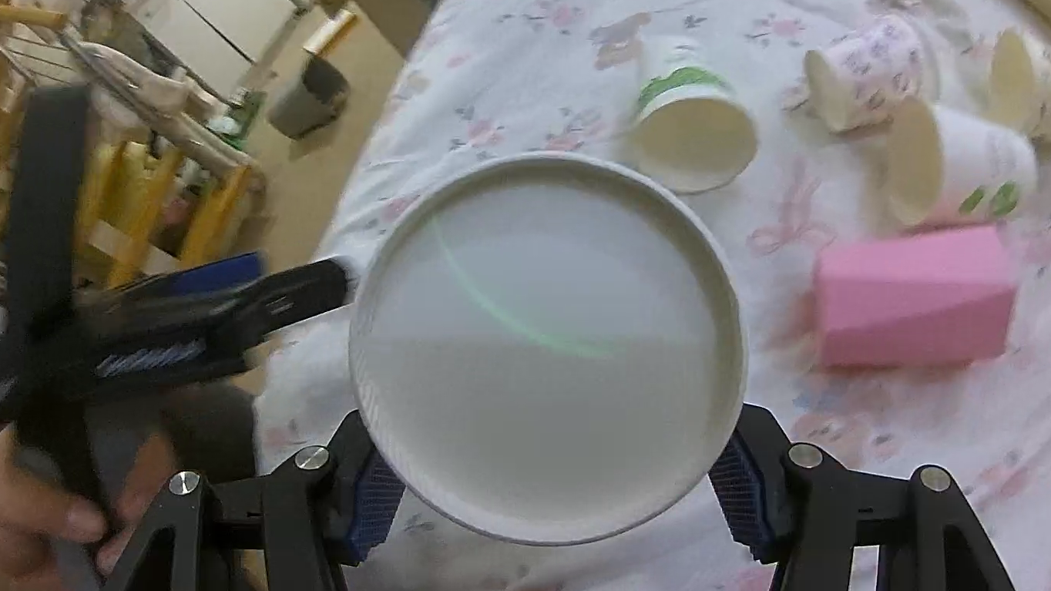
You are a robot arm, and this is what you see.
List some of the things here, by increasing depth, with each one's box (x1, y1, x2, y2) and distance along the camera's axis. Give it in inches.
1. pink box: [814, 226, 1017, 367], 5.8 in
2. gray trash bin: [267, 56, 350, 139], 53.6 in

